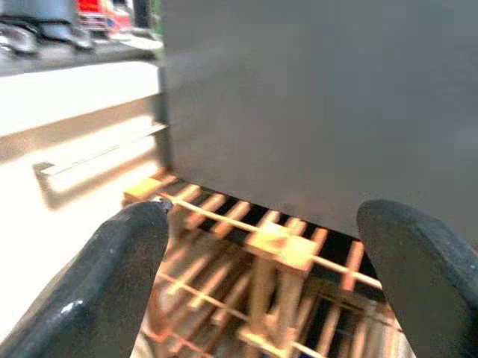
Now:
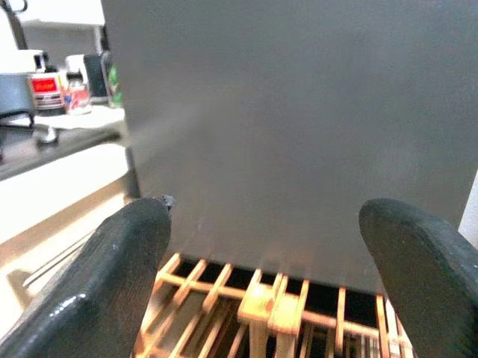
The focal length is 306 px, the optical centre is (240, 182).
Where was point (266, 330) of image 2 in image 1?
[275, 265]
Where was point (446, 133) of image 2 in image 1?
out of view
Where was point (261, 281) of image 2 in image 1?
[277, 222]
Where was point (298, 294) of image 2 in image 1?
[310, 239]
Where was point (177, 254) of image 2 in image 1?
[196, 186]
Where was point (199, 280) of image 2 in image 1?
[215, 212]
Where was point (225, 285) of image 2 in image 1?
[241, 220]
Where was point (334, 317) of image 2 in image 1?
[347, 266]
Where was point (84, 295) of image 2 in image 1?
on the gripper
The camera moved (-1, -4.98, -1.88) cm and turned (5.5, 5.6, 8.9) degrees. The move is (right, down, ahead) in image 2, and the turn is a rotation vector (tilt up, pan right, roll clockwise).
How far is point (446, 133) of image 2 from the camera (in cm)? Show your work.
In image 1: out of view, so can't triangulate
Depth ≈ 29.4 cm
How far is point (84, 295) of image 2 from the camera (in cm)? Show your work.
In image 1: it moves with the camera, so can't triangulate
Depth ≈ 5.6 cm
